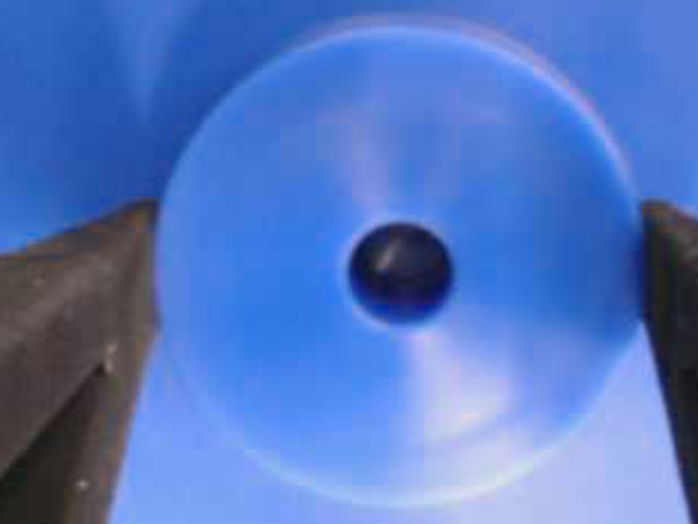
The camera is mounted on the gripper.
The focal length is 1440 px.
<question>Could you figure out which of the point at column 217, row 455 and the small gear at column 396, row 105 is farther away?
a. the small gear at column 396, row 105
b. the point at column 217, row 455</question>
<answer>b.</answer>
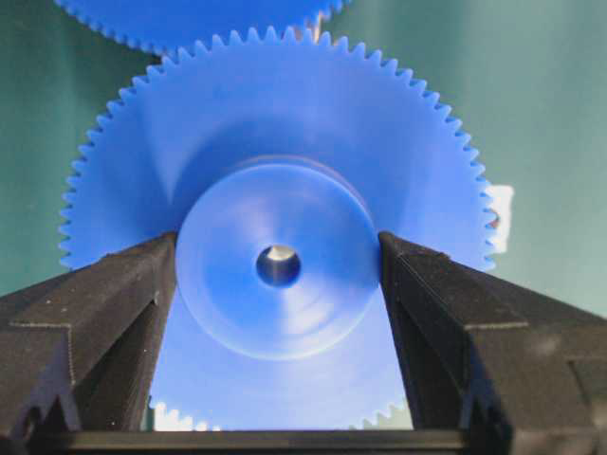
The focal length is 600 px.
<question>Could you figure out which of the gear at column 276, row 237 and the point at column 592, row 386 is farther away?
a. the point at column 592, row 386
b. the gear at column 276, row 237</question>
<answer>b.</answer>
